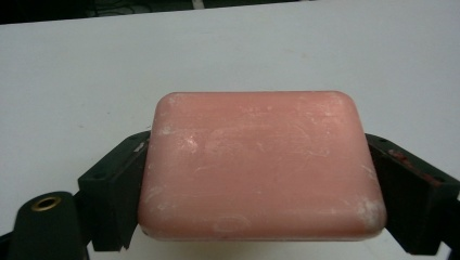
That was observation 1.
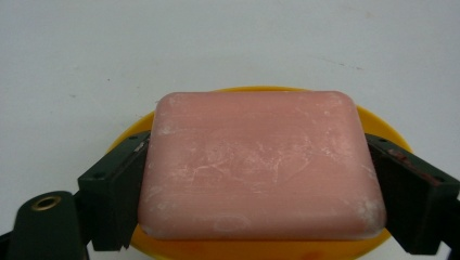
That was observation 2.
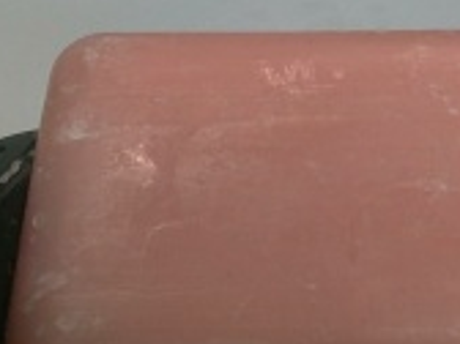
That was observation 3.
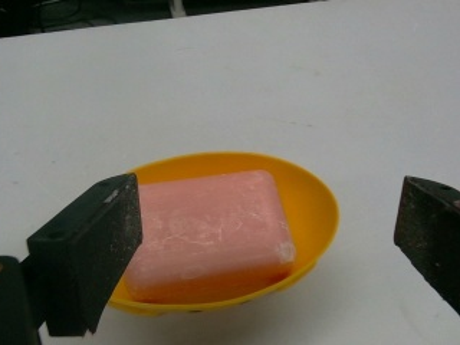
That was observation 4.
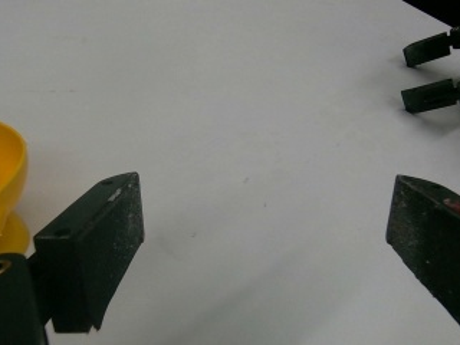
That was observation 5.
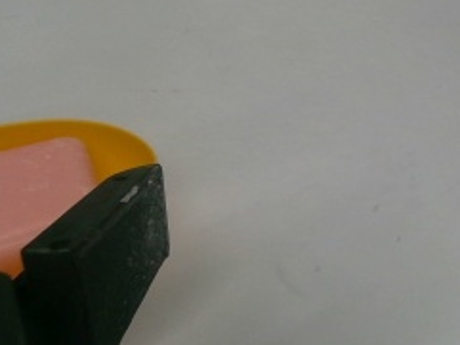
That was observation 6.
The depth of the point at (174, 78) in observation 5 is 26.7 centimetres.
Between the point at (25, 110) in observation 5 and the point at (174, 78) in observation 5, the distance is 11.5 centimetres.
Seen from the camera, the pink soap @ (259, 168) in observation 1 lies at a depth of 7.3 centimetres.
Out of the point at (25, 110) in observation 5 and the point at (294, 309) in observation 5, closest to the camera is the point at (294, 309) in observation 5.
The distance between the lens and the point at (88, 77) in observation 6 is 29.1 centimetres.
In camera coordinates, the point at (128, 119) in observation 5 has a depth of 23.1 centimetres.
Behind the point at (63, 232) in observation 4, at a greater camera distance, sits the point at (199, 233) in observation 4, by 7.8 centimetres.
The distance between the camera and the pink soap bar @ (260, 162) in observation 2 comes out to 7.2 centimetres.
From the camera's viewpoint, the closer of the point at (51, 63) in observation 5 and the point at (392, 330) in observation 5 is the point at (392, 330) in observation 5.
